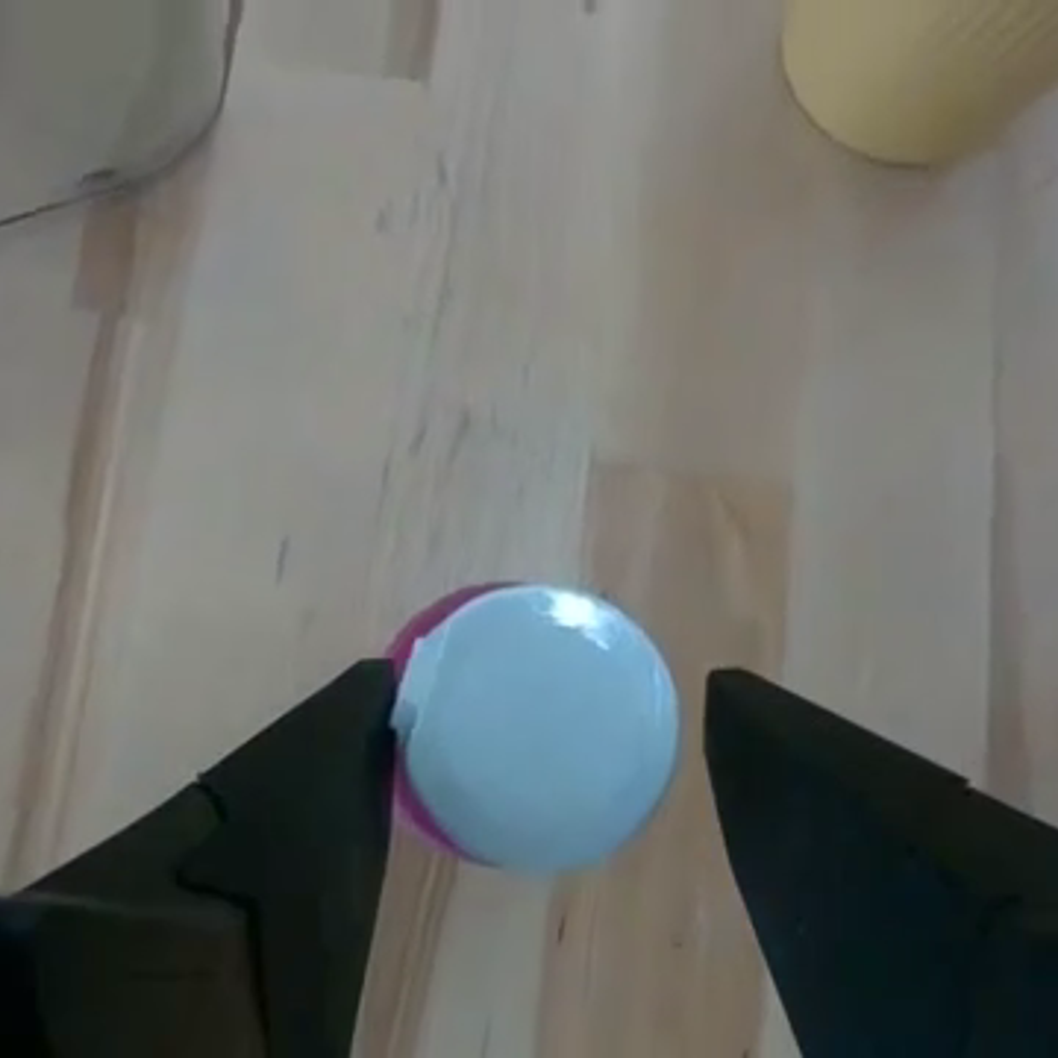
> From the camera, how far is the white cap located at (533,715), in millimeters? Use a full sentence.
In this image, the depth of the white cap located at (533,715) is roughly 93 millimeters.
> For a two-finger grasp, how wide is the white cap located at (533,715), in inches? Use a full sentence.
The width across the white cap located at (533,715) works out to 1.1 inches.
